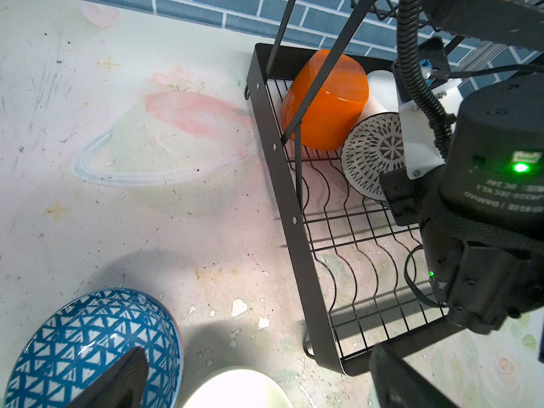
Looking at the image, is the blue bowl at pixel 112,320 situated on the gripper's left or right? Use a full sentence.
Relative to the end effector, the blue bowl at pixel 112,320 falls on the left.
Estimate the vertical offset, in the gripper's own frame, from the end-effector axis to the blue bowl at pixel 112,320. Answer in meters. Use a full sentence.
The up/down move of the end effector in its own frame that lines it up with the blue bowl at pixel 112,320 is 0.088 meters down.
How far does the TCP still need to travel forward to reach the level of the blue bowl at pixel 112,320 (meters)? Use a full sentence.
Only counting the approach direction, the blue bowl at pixel 112,320 is forward of the fingertip plane by 0.088 meters.
